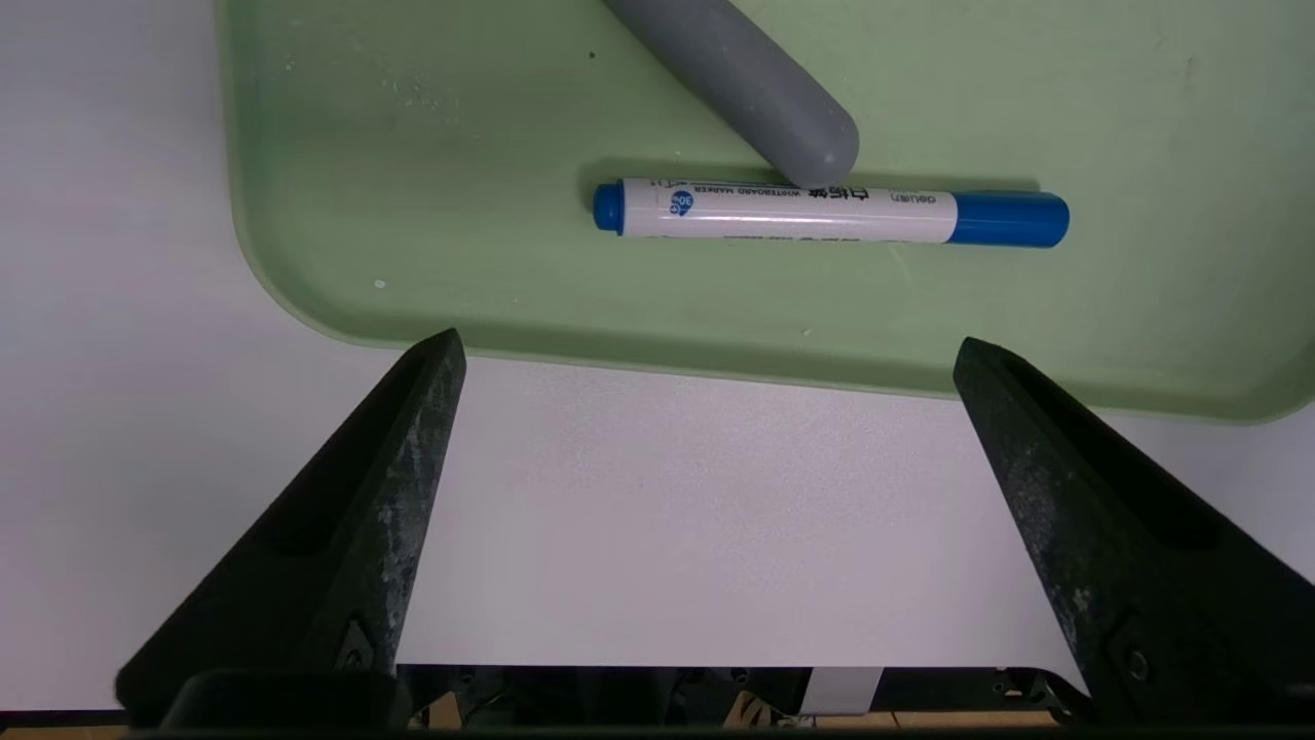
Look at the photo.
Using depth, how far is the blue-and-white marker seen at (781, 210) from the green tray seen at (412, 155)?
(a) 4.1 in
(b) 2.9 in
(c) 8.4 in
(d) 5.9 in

(a) 4.1 in

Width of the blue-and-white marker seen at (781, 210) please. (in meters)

0.015 m

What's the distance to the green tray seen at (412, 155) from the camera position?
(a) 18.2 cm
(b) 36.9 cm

(a) 18.2 cm

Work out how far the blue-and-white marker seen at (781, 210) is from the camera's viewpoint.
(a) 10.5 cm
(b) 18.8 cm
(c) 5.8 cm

(b) 18.8 cm

